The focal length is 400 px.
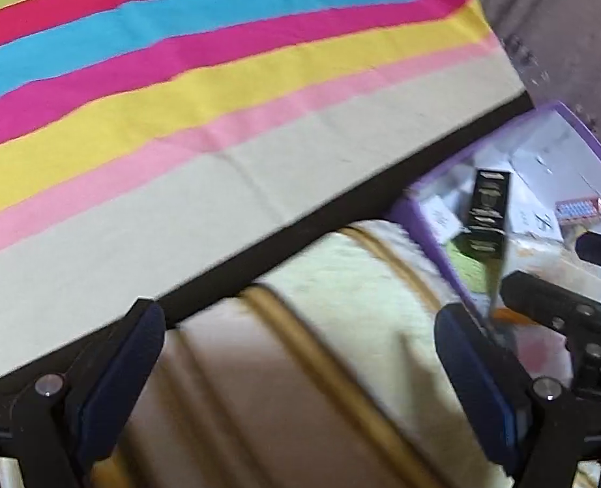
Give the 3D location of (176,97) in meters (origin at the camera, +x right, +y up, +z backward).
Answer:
(-0.077, 0.088, -0.226)

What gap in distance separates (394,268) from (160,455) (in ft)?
0.42

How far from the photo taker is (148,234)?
0.18 m

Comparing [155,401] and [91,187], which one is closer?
[155,401]

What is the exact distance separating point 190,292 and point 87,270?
0.164ft

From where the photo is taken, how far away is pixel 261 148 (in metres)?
0.23

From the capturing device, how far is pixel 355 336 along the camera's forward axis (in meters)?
0.15

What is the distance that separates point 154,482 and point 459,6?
49.6 centimetres

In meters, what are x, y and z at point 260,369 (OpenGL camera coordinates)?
(-0.014, -0.044, -0.136)

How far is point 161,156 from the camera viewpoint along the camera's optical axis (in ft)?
0.67

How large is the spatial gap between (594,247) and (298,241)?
0.18m

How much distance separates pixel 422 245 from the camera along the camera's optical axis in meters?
0.23

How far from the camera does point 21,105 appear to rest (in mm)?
191

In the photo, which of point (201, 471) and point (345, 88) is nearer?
point (201, 471)

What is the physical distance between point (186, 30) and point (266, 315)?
223 mm

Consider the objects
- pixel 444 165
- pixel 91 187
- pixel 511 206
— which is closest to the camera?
pixel 91 187

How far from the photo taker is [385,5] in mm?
362

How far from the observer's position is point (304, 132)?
0.24 m

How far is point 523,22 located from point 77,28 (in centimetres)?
99.0

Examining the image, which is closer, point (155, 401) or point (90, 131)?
point (155, 401)

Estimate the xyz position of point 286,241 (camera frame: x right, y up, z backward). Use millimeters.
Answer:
(-7, 1, -204)

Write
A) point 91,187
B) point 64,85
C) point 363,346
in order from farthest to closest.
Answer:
point 64,85 > point 91,187 > point 363,346

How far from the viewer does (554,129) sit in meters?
0.38
